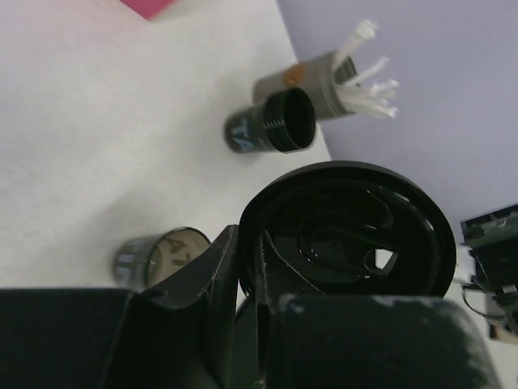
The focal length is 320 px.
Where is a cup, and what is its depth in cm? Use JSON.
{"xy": [278, 125], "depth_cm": 42.2}
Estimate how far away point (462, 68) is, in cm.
59.7
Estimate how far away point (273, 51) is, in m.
0.62
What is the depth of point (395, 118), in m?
0.71
